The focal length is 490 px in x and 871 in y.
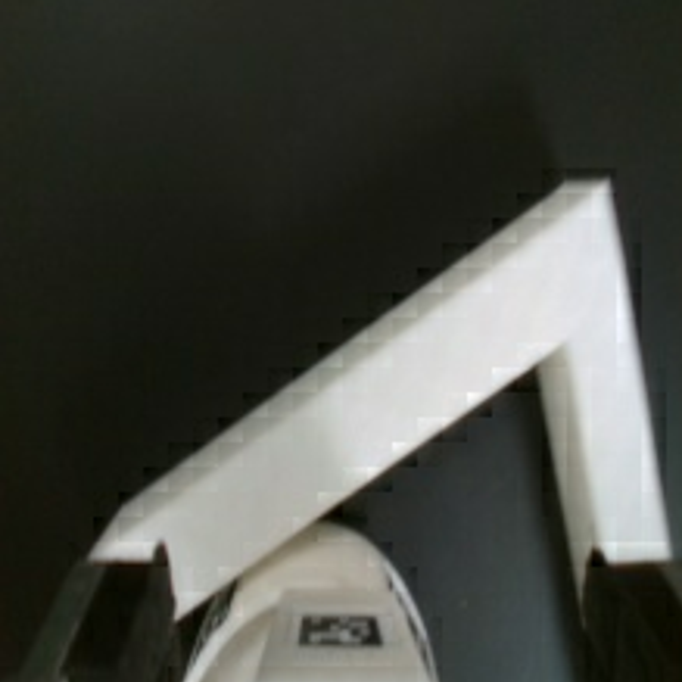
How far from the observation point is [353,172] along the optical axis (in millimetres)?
174

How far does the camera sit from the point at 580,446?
0.504 ft

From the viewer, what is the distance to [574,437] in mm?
156

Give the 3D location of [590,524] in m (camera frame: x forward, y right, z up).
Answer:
(0.159, 0.081, -0.033)

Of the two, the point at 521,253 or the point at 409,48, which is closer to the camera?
the point at 521,253

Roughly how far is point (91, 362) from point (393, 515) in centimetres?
11.4

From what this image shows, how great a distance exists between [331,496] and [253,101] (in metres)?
0.081

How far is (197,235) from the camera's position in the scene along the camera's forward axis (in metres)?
0.175

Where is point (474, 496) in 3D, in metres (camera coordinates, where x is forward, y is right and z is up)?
(0.185, 0.050, -0.033)

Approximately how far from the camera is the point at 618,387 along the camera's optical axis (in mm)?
151

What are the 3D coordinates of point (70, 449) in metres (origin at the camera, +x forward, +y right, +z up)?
(0.181, -0.098, -0.022)

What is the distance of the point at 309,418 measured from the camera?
0.149 m

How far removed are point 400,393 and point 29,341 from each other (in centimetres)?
13.2

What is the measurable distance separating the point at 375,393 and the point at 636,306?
0.341 ft

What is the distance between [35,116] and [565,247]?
0.176 metres

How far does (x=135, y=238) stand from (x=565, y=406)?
14.9 centimetres

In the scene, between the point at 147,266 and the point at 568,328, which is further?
the point at 147,266

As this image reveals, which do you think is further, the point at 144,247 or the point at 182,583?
the point at 144,247

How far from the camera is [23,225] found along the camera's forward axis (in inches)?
6.83

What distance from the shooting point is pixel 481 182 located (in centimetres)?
17.5

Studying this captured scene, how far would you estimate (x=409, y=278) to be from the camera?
177 millimetres
